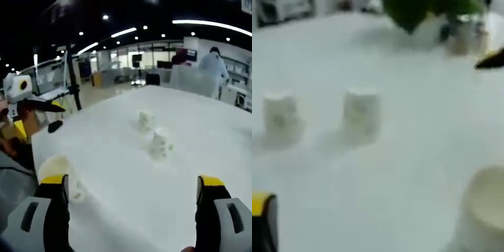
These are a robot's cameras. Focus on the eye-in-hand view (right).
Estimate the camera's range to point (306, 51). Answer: about 750 millimeters
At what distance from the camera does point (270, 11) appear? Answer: about 2386 millimeters
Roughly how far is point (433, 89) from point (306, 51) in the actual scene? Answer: about 430 millimeters
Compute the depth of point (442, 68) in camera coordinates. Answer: about 666 millimeters
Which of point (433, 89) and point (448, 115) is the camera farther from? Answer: point (433, 89)
